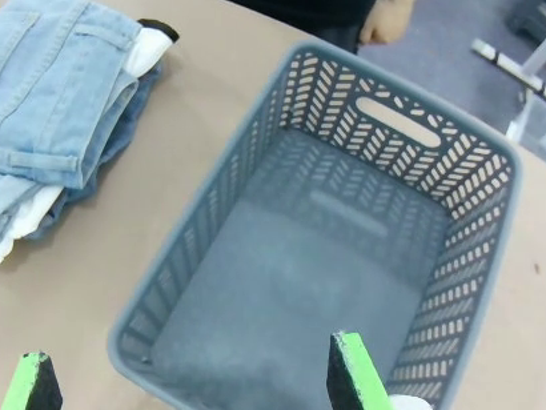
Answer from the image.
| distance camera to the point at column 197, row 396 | 38.8 cm |
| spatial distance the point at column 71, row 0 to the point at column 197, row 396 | 39.7 cm |
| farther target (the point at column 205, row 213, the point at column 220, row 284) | the point at column 220, row 284 |
